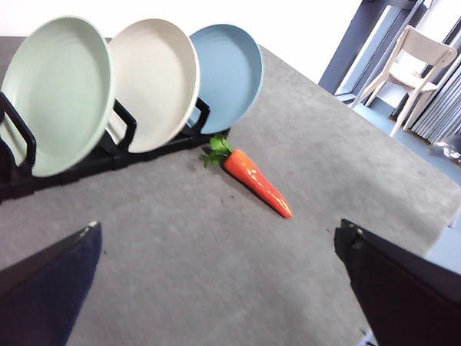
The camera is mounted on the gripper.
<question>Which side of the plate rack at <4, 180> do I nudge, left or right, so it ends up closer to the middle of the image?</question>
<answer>left</answer>
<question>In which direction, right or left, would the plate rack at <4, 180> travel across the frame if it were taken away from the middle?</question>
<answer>left</answer>
